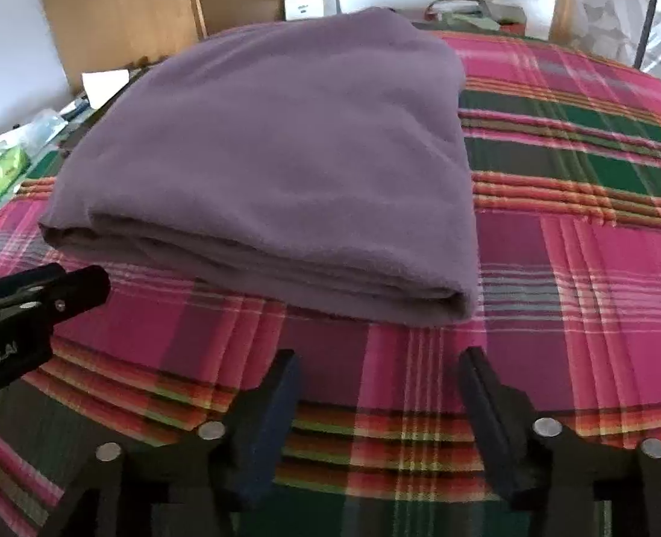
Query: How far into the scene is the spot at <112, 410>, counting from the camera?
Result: 0.130 m.
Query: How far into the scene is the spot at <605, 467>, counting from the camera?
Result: 0.057 m.
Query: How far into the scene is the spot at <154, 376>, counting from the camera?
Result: 0.138 m.
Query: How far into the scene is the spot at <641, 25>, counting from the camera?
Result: 0.908 m.
